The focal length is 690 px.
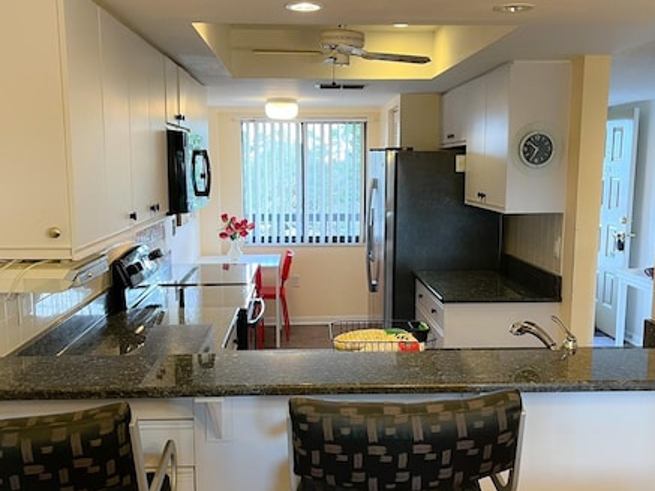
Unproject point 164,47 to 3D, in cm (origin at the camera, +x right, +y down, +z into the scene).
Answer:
(-71, -86, 306)

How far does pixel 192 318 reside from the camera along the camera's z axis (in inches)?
138

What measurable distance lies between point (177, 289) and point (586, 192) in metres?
2.41

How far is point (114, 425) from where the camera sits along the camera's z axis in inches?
54.0

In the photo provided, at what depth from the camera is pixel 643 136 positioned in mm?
5808

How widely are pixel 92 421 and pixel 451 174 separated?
350cm

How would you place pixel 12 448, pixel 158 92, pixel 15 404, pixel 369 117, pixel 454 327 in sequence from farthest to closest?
pixel 369 117 > pixel 454 327 > pixel 158 92 > pixel 15 404 > pixel 12 448

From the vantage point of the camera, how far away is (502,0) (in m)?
2.10

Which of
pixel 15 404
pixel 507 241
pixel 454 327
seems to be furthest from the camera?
pixel 507 241

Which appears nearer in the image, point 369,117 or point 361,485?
point 361,485

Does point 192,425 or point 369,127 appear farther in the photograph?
point 369,127

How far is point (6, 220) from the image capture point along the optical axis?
1889 mm

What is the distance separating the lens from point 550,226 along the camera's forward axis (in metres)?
3.71

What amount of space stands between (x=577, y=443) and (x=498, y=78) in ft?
7.22

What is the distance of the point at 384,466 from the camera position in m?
1.36

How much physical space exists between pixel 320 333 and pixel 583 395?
15.6 ft

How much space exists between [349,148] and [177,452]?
5.18m

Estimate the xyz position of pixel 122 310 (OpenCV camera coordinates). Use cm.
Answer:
(-101, 32, 341)

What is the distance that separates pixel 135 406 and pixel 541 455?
115 centimetres

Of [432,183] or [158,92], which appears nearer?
[158,92]

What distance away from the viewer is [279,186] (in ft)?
22.4

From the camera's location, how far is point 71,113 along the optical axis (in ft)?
6.21

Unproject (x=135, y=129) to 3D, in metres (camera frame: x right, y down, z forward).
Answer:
(-0.73, -0.44, 2.67)
